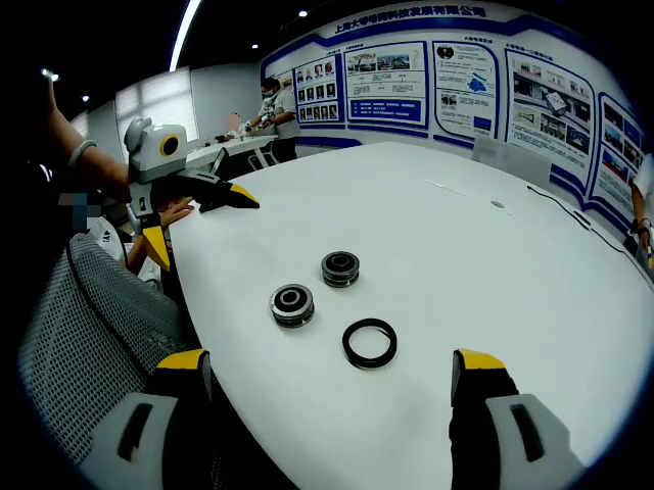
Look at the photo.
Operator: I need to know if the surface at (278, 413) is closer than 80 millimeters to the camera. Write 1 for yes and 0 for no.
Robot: 0
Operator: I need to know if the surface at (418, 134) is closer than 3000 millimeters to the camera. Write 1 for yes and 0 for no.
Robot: 1
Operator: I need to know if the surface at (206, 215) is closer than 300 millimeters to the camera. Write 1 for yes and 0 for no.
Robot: 0
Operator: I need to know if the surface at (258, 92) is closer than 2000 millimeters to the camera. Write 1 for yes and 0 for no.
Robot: 0
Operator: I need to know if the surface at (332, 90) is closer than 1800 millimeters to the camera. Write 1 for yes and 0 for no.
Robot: 0
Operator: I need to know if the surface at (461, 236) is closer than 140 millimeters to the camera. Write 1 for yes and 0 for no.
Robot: 0
